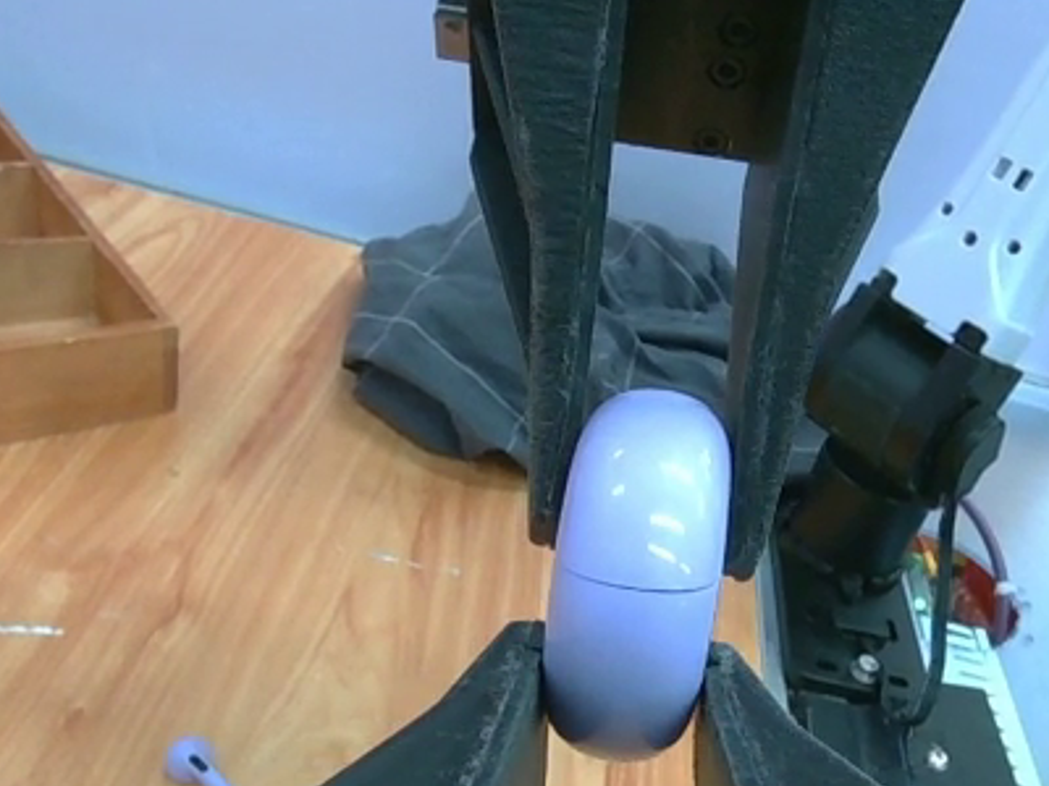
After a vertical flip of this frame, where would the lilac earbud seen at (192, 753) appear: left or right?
Left.
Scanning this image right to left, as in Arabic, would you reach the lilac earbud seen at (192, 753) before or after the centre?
After.
